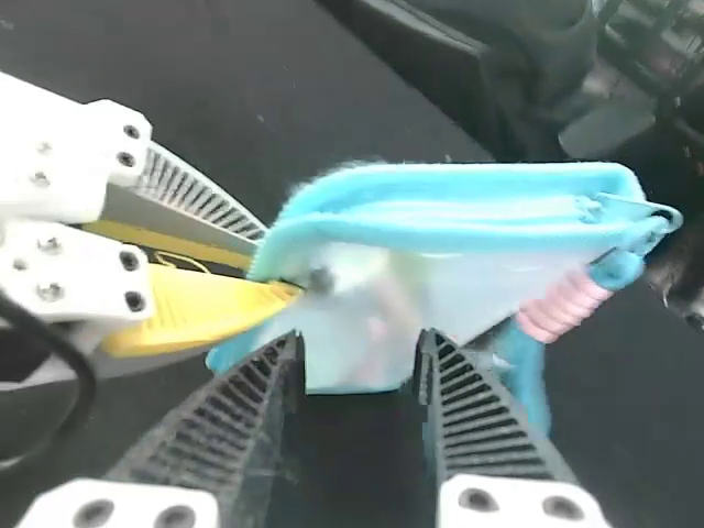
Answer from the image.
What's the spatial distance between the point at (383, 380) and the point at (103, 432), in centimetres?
15.6
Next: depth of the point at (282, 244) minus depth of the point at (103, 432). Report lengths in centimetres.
-9.6
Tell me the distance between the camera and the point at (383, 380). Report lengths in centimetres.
27.6
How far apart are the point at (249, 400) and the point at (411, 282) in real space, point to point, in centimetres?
11.1
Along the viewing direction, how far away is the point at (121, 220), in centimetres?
16.7
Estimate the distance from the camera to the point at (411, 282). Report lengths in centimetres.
20.2
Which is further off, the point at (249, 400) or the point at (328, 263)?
point at (328, 263)
